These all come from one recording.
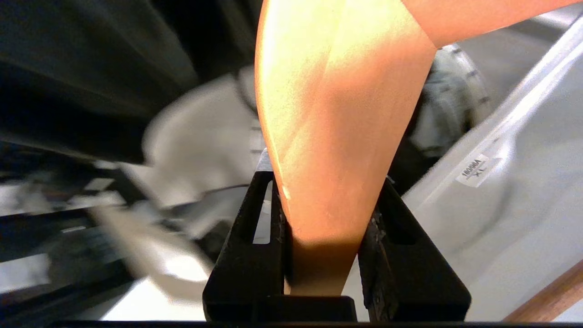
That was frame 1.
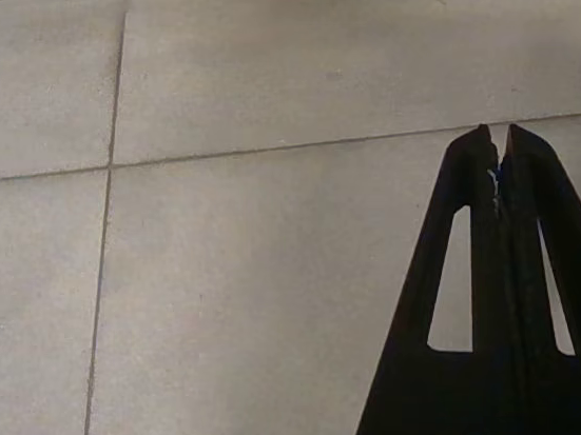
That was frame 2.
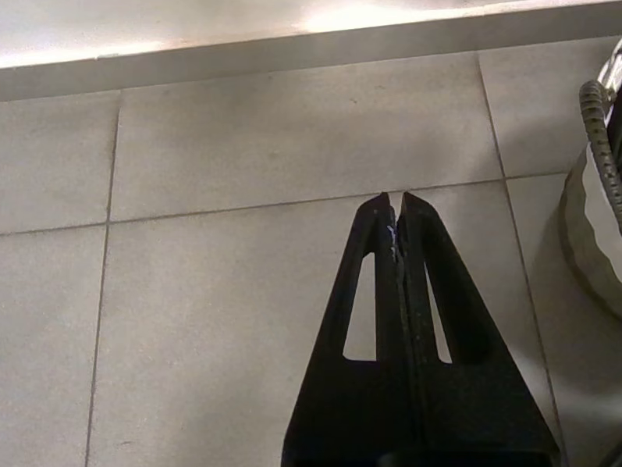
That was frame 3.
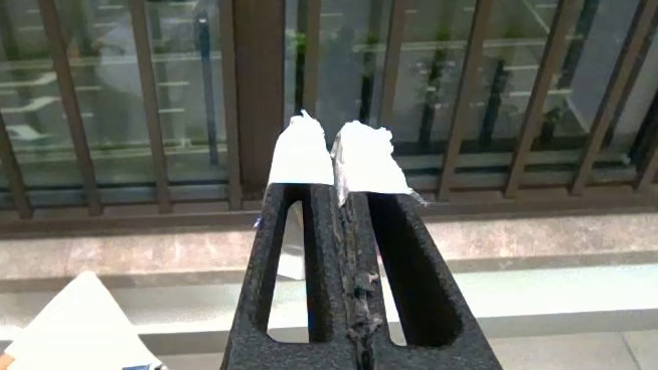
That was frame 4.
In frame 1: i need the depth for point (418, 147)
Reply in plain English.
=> The z-distance from the camera to point (418, 147) is 18.0 inches.
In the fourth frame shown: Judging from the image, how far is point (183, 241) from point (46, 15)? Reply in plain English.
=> The direct distance between point (183, 241) and point (46, 15) works out to 18.2 inches.
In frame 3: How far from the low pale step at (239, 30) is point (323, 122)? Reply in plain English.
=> The vector from point (323, 122) to the low pale step at (239, 30) has a length of 7.0 inches.
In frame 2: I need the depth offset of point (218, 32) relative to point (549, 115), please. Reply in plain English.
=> The depth gap between point (549, 115) and the farther point (218, 32) is 5.0 inches.
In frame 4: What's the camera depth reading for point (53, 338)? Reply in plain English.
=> In camera coordinates, point (53, 338) has a depth of 36.2 inches.
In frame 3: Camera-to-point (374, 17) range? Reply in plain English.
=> From the lens, point (374, 17) is about 28.8 inches away.
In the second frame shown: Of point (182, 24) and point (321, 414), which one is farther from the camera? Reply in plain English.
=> Of point (321, 414) and point (182, 24), the more remote from the camera is point (182, 24).
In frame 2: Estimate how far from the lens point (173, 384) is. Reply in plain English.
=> In camera coordinates, point (173, 384) has a depth of 28.3 inches.
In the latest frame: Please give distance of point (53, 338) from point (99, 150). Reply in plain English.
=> As the crow flies, point (53, 338) to point (99, 150) is 12.9 inches.
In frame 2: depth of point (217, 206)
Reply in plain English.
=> The distance from the camera to point (217, 206) is 29.7 inches.
